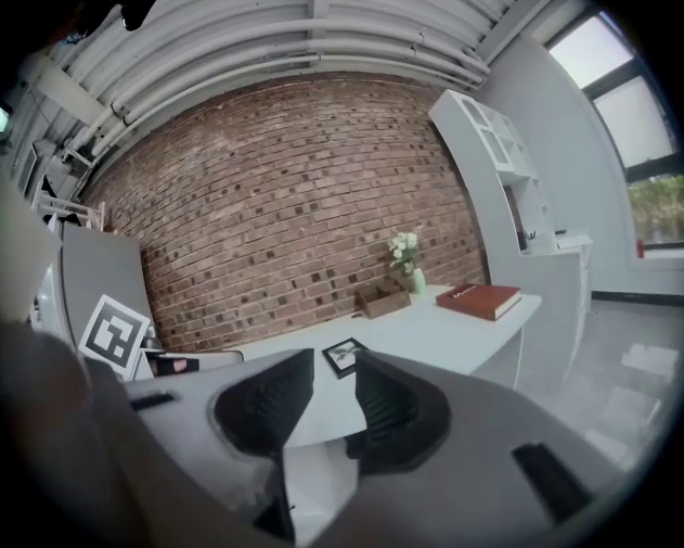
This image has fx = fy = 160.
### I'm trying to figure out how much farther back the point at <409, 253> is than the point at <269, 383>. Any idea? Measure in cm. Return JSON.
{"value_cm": 66.8}

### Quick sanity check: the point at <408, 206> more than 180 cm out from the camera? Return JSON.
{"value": false}

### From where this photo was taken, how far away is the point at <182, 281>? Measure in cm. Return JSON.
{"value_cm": 66.5}

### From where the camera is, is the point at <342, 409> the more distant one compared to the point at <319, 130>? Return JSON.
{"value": false}

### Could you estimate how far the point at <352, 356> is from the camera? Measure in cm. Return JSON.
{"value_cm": 41.2}

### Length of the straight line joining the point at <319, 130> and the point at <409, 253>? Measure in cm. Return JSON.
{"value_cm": 87.0}

